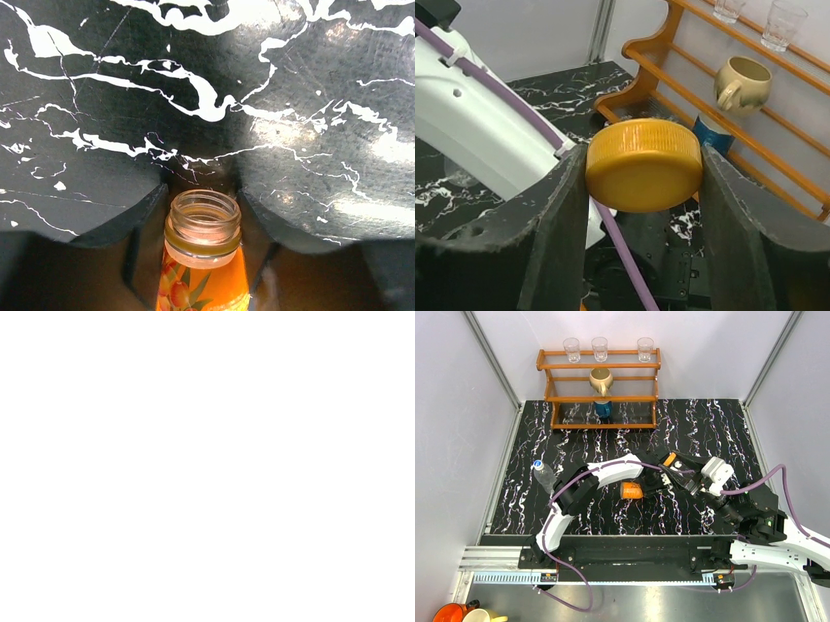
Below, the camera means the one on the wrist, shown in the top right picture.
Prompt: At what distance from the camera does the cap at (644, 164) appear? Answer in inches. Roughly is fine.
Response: 5 inches

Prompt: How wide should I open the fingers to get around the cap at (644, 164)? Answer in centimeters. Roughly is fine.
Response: 4 centimeters

